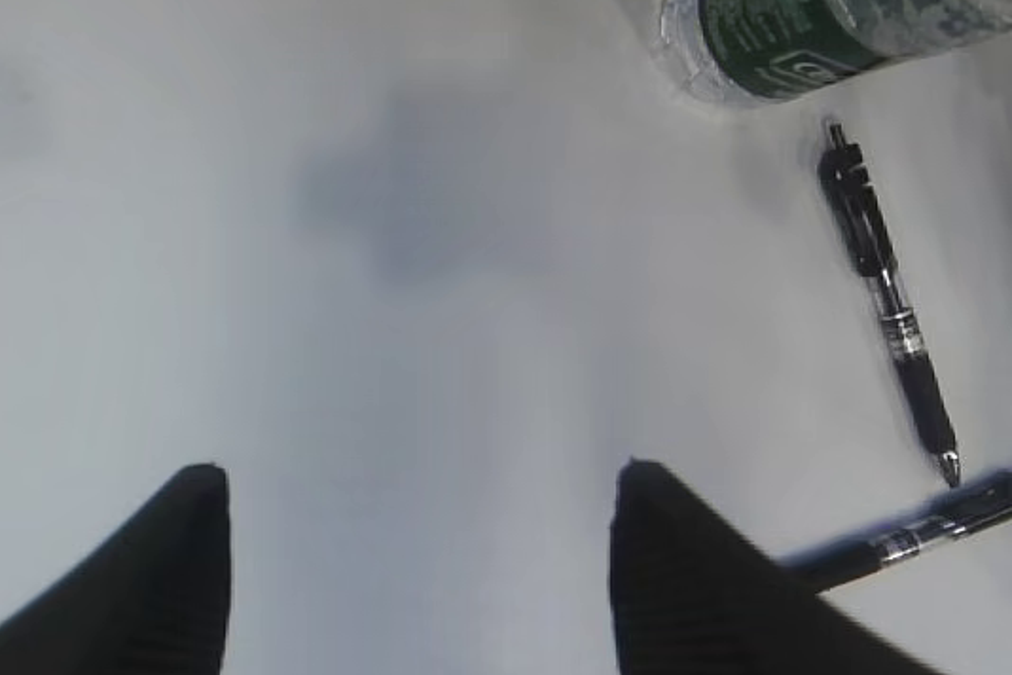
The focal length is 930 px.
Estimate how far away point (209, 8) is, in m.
0.29
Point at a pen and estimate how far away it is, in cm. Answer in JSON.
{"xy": [842, 173], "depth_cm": 34.4}
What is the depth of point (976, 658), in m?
0.37
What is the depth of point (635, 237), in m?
0.33
